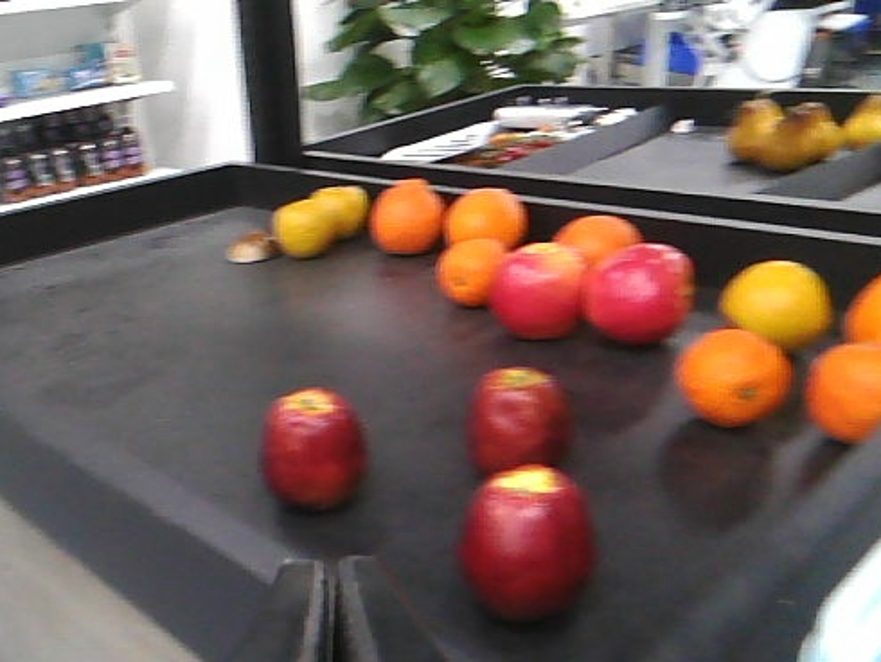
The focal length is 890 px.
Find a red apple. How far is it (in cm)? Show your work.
Location: (527, 540)
Opposite edges: (511, 471), (542, 618)
Apparent size = √((542 - 511)² + (618 - 471)²) = 150 px
Real size ≈ 8.0 cm
Depth = focal length × real size / apparent size = 890 × 8.0 / 150 = 47.5 cm
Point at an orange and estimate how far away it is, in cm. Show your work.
Location: (734, 376)
Opposite edges: (697, 340), (770, 412)
Apparent size = √((770 - 697)² + (412 - 340)²) = 103 px
Real size ≈ 7.4 cm
Depth = focal length × real size / apparent size = 890 × 7.4 / 103 = 63.9 cm
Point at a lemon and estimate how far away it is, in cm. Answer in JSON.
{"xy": [779, 301], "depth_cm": 75.4}
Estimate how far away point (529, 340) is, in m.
0.883
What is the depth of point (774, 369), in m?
0.653
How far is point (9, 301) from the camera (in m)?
1.147
